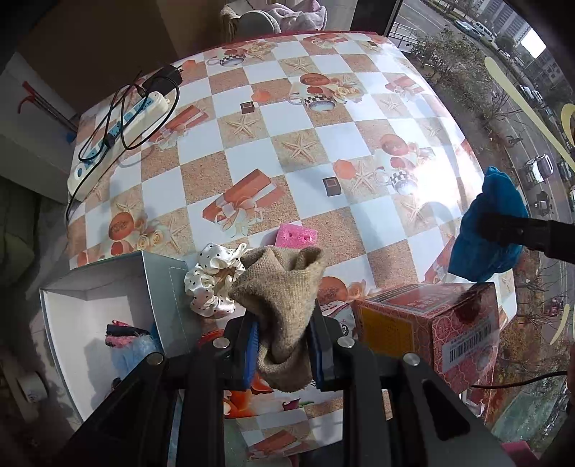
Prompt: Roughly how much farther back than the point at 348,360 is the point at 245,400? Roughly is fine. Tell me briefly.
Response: About 10 cm.

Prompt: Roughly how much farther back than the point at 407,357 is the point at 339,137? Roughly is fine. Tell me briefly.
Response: About 22 cm.

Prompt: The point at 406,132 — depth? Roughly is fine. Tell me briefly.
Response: It's 29 cm away.

